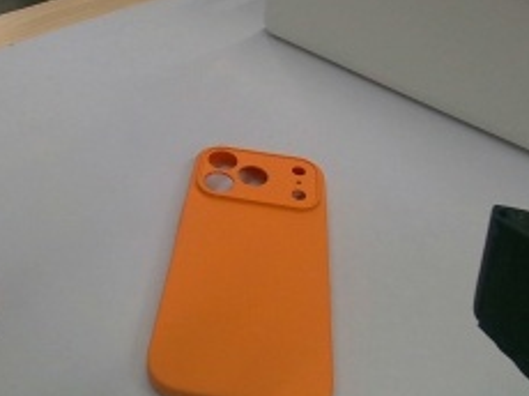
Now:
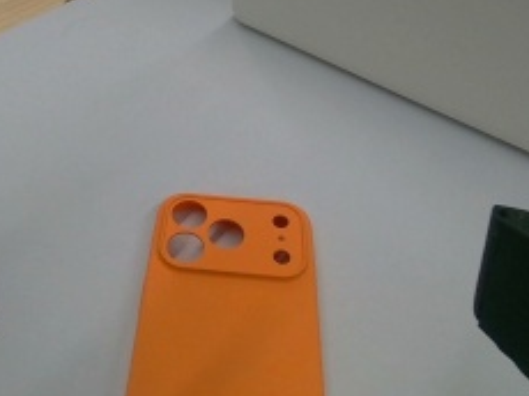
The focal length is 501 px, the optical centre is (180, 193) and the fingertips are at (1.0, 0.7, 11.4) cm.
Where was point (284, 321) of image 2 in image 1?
[299, 239]
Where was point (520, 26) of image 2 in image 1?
[509, 30]
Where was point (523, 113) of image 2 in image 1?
[511, 110]
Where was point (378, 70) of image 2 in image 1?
[389, 73]
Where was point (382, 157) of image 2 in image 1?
[389, 139]
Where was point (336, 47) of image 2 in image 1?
[354, 53]
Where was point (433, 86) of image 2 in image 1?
[435, 86]
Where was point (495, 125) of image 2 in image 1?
[488, 122]
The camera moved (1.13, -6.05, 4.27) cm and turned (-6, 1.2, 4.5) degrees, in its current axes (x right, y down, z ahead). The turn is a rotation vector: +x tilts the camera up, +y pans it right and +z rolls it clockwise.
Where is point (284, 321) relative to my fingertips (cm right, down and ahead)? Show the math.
Same point in image 1: (299, 239)
Lens distortion: small
Corrected for the turn = (299, 239) rotated by (6, -1.2, -4.5) degrees = (289, 177)
Shift in y = 177 − 321 = -144 px
Pixels from centre = 177 − 193 = -16 px
Depth = (focal length × move down − pixels from centre × move ahead) ÷ shift = (501 × (-6.05) − (-16) × 4.27) ÷ (-144) = (-3031.05 − (-68.32)) ÷ (-144) = -2962.73 ÷ (-144) = 20.6 cm
Right of the camera = (x − centre x) × depth ÷ focal length = (284 − 180) × 20.6 ÷ 501 = 4.3 cm
Down from the camera = (y − centre y) × depth ÷ focal length = (321 − 193) × 20.6 ÷ 501 = 5.3 cm
From the fingertips = (right, down, depth) − fingertips = (4.3, 5.3, 20.6) − (1.0, 0.7, 11.4) = (3.3, 4.6, 9.2) cm
Between the fingers? no
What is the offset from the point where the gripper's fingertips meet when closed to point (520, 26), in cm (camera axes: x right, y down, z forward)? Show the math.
Same point in image 1: (509, 30)
Lens distortion: small
Corrected for the turn = (509, 30) rotated by (6, -1.2, -4.5) degrees = (492, -54)
Shift in y = -54 − 26 = -80 px
Pixels from centre = -54 − 193 = -247 px
Depth = (focal length × move down − pixels from centre × move ahead) ÷ shift = (501 × (-6.05) − (-247) × 4.27) ÷ (-80) = (-3031.05 − (-1054.69)) ÷ (-80) = -1976.36 ÷ (-80) = 24.7 cm
Right of the camera ≈ 17.0 cm
Down from the camera ≈ -8.4 cm
From the fingertips = (right, down, depth) − fingertips = (17.0, -8.4, 24.7) − (1.0, 0.7, 11.4) = (16.0, -9.1, 13.3) cm
Between the fingers? no
